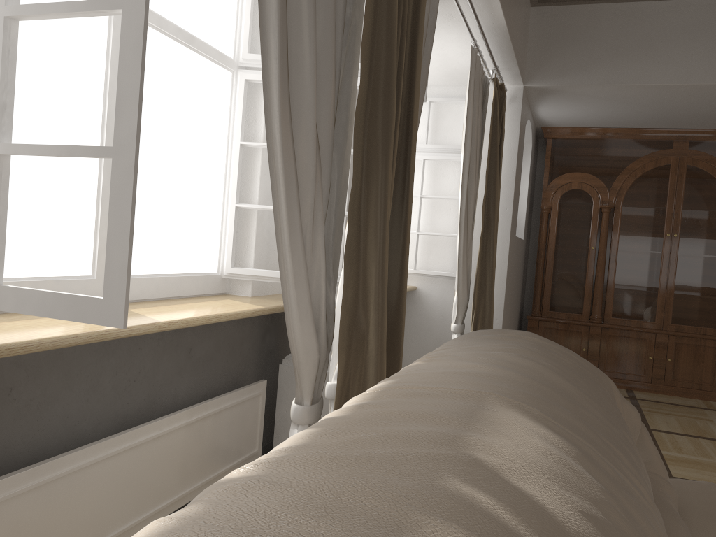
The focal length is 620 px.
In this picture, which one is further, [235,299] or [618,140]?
[618,140]

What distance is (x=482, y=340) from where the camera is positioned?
128 cm

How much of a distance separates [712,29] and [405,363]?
10.1 feet

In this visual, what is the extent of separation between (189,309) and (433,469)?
1772 millimetres

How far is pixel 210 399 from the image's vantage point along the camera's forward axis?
7.71 feet

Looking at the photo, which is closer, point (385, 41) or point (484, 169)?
point (385, 41)

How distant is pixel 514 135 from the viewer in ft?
14.5

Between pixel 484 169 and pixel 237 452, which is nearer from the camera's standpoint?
pixel 237 452

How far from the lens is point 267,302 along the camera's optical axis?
2590 millimetres

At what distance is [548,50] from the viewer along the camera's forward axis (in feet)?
14.3

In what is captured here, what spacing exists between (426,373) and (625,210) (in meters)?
5.20

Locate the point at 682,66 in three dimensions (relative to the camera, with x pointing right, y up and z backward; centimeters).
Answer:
(214, 133, -408)

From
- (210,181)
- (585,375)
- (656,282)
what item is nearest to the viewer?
(585,375)

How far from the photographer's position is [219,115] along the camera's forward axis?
2.71m

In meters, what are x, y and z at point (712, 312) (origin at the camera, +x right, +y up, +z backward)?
(3.03, -0.37, -5.31)

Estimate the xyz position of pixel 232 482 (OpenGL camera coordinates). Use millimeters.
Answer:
(-94, -159, -462)

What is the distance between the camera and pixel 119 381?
2.01 meters

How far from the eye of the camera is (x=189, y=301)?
238 cm

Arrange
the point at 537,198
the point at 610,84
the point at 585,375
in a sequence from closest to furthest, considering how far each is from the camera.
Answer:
1. the point at 585,375
2. the point at 610,84
3. the point at 537,198

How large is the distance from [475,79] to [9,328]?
2.82m

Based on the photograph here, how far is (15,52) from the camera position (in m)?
1.27

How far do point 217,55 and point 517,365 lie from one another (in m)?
2.04

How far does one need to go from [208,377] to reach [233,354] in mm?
194
